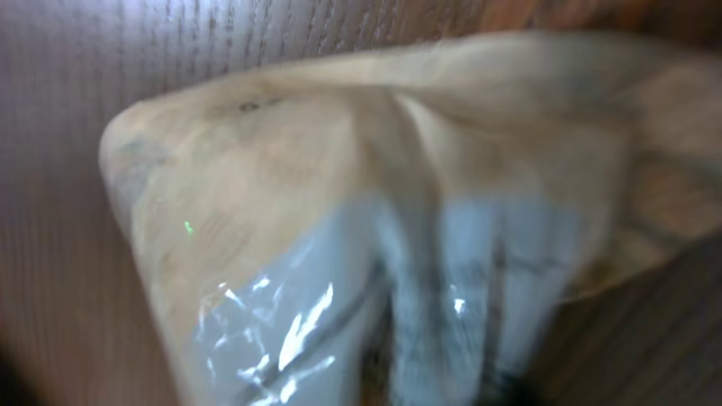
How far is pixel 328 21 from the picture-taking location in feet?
0.26

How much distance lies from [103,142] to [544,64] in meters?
0.11

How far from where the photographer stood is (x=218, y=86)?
0.09m

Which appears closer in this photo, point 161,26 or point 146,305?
point 161,26

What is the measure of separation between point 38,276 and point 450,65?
0.468 feet

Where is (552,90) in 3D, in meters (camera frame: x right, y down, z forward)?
(0.040, -0.024, 0.078)

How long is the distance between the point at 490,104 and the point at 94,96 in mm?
96

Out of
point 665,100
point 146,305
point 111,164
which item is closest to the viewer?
point 665,100

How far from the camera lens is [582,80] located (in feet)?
0.25

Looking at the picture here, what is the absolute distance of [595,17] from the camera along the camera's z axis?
2.87 inches

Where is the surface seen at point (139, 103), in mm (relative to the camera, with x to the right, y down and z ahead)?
(-56, -25, 91)

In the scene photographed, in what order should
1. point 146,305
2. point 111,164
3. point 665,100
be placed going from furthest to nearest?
point 146,305
point 111,164
point 665,100

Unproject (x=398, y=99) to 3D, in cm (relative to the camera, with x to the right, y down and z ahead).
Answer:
(0.8, -2.3, 8.0)

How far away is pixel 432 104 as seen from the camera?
80mm

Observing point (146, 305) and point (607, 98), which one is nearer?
point (607, 98)

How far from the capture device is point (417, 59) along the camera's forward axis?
7.9cm

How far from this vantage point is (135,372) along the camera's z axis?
13.5cm

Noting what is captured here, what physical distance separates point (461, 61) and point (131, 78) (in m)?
0.08

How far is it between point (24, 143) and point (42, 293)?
2.16 inches

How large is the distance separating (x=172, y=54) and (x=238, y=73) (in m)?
0.02

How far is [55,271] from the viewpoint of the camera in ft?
0.39

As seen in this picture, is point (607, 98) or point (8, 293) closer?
point (607, 98)

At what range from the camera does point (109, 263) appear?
0.11 m
